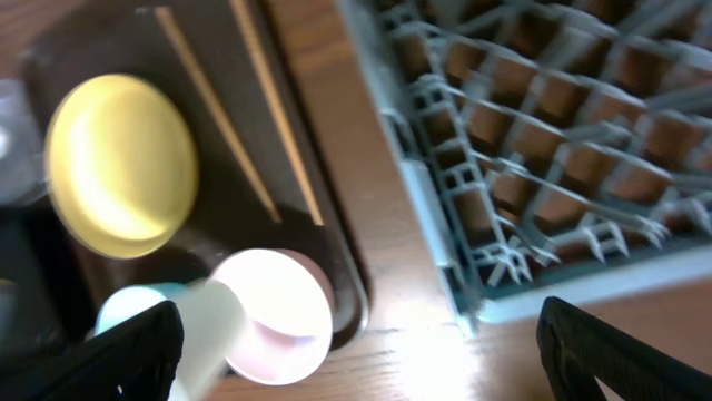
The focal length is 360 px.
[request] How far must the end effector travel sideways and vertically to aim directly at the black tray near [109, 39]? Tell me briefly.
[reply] It needs 25.6 cm left and 6.7 cm up.
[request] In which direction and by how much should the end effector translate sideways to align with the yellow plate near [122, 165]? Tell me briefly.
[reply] Roughly 24.8 cm left.
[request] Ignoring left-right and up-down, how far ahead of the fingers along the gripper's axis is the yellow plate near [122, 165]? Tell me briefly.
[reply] 29.0 cm ahead.
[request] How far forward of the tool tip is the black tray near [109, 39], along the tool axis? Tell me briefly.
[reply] 33.4 cm or so.
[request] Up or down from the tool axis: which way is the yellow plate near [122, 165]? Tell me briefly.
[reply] Shift down.
